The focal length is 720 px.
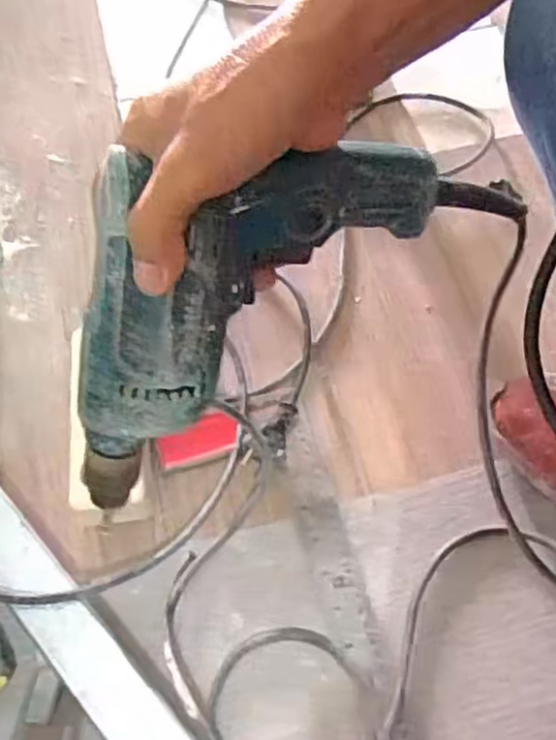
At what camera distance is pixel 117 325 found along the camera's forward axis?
1.140 ft

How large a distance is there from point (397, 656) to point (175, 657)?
0.150m

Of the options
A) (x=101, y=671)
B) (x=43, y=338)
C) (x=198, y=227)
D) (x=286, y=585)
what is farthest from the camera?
(x=43, y=338)

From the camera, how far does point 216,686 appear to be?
0.497 metres

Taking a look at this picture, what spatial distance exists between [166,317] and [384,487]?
28.5 centimetres

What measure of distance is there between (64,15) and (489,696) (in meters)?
0.847

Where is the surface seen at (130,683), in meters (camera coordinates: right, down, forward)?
(-0.095, 0.199, 0.477)

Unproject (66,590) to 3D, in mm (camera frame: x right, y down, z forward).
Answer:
(-141, 146, 494)

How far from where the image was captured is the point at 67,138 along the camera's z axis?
750mm

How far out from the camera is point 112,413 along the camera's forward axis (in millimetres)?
377

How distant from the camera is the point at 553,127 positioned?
0.269 m

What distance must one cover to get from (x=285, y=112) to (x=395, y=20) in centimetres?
5.7

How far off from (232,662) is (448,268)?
36.9 cm

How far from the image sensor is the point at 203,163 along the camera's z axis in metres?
0.293

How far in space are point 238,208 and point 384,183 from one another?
7.6 centimetres

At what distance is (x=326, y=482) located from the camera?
1.860 feet

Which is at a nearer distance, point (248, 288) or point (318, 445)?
point (248, 288)

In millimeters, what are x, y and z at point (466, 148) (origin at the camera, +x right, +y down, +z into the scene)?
(195, -230, 733)

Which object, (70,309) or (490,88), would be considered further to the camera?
(490,88)

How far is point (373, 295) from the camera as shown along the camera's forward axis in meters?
0.648

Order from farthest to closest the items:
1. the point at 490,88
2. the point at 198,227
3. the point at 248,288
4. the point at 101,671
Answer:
the point at 490,88, the point at 101,671, the point at 248,288, the point at 198,227

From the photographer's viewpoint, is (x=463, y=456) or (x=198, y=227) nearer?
(x=198, y=227)

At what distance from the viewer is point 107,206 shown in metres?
0.317
